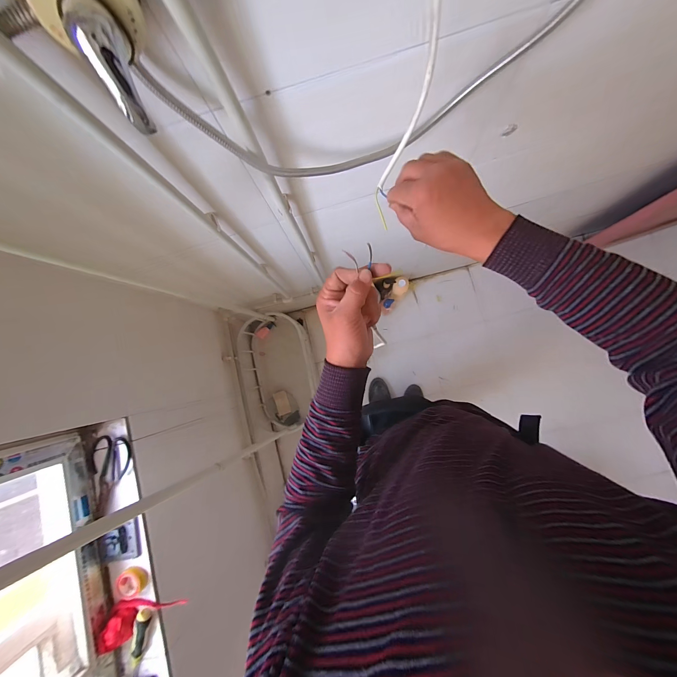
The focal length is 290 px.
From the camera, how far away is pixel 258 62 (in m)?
0.347

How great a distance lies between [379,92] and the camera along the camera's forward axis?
1.346 ft

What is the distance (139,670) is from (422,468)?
0.805 m

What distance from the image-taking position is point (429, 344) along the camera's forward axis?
1.509m

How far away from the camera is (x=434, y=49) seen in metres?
0.297

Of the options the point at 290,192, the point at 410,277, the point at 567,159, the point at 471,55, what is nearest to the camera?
the point at 471,55

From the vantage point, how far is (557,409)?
120.6cm

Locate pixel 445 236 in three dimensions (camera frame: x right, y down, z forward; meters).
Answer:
(0.127, -0.121, 0.341)

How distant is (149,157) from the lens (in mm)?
415

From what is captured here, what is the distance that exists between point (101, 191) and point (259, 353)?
40.82 inches

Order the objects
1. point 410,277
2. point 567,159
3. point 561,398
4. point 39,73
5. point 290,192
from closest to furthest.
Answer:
point 39,73
point 290,192
point 567,159
point 561,398
point 410,277

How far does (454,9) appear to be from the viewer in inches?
13.29

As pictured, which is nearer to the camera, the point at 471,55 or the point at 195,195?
the point at 471,55

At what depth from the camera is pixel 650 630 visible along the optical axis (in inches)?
6.04

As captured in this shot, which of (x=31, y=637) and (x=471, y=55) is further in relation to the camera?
(x=31, y=637)

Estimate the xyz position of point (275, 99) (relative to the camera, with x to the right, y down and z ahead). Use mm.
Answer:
(-87, -331, 399)

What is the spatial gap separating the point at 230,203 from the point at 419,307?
1.033 m

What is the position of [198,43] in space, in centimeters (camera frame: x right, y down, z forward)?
(-13.6, -28.6, 27.9)

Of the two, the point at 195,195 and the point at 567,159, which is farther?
the point at 567,159

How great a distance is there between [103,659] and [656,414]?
1019mm

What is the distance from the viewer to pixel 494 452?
32.8 cm

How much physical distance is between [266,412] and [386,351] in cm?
68.8

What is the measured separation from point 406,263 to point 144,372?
117.5 cm
